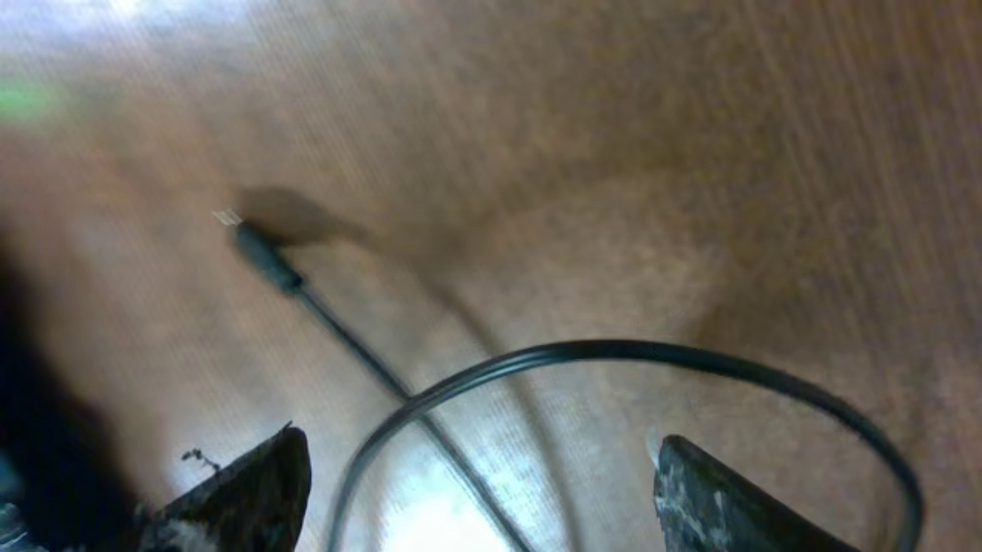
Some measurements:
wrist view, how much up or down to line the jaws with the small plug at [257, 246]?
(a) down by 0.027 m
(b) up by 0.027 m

b

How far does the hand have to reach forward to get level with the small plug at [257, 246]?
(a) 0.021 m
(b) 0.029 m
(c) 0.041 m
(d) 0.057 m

c

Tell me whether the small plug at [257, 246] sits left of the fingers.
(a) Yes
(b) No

a

